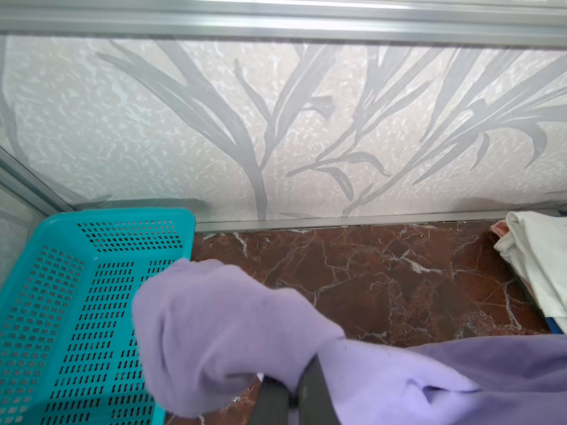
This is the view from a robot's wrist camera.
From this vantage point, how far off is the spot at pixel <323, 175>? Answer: 475 mm
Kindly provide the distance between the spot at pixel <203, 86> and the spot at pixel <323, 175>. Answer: 256 mm
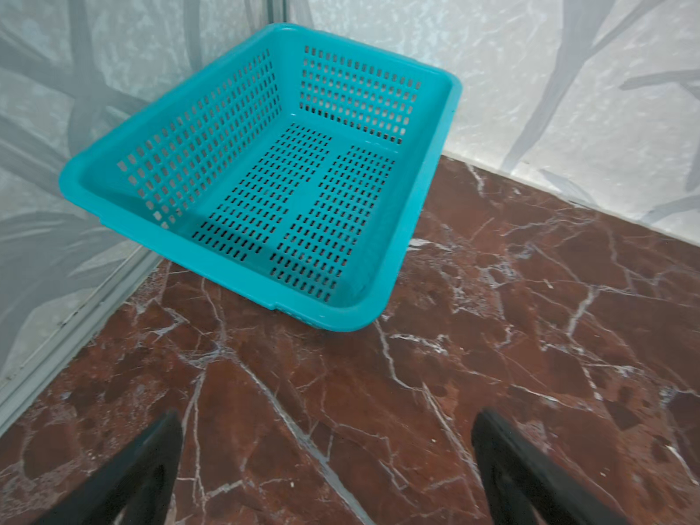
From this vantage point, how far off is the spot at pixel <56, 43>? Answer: 211 mm
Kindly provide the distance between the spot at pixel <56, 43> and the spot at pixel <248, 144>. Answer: 197 mm
